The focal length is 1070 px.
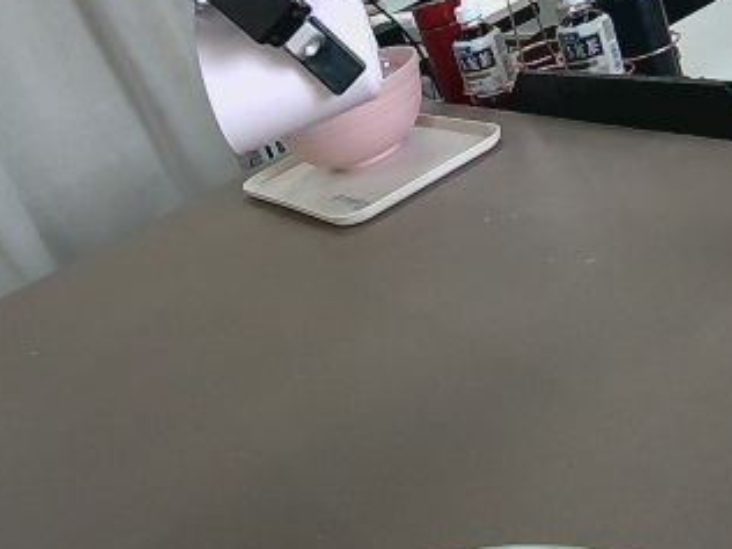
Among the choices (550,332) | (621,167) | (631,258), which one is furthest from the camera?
(621,167)

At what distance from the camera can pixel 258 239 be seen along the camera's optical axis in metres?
1.161

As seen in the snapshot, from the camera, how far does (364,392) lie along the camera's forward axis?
77.7 centimetres

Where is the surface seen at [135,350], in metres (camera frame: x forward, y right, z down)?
(1.016, -0.213, 0.071)

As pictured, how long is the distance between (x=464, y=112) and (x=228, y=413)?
593 mm

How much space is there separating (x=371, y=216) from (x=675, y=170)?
31.8 cm

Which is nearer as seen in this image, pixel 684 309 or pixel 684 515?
pixel 684 515

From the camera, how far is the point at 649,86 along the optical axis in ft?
3.279

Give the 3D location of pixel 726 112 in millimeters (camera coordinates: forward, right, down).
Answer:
(924, 318, -143)

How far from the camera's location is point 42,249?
1938mm

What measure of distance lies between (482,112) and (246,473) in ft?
2.150

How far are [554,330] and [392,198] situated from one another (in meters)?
0.383

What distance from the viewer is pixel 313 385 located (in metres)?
0.818

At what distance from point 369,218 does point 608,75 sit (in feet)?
0.927

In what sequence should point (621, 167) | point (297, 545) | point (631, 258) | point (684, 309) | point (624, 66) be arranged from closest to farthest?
point (297, 545), point (684, 309), point (631, 258), point (621, 167), point (624, 66)

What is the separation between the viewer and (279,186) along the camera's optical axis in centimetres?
129.6

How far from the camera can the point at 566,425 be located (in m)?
0.646

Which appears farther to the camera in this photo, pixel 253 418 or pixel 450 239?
pixel 450 239

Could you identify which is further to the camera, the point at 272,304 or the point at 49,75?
the point at 49,75

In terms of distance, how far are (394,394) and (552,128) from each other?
47.4cm

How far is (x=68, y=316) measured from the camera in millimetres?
1177

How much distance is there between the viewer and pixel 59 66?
1.911 meters

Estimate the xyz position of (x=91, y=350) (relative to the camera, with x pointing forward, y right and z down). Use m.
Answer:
(1.058, -0.264, 0.073)
